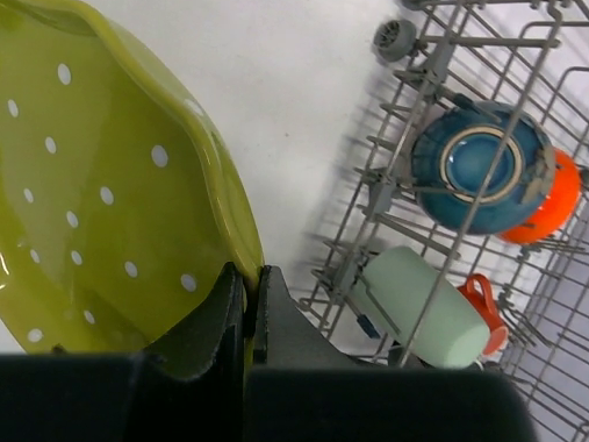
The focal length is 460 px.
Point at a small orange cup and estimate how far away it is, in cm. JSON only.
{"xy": [482, 297], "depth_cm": 45.7}
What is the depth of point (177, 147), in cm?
16.0
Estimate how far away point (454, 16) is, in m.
0.345
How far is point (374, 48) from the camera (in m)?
0.405
